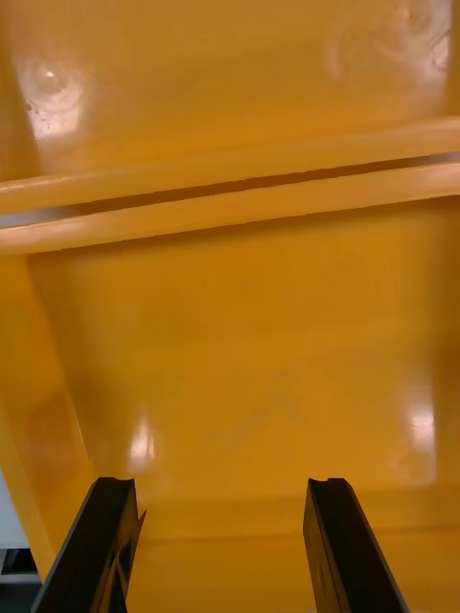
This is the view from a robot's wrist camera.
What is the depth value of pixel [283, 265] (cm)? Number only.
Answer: 25.1
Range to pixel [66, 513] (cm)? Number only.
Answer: 27.8
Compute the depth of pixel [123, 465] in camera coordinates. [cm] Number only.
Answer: 30.8
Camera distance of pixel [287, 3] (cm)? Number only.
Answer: 20.6
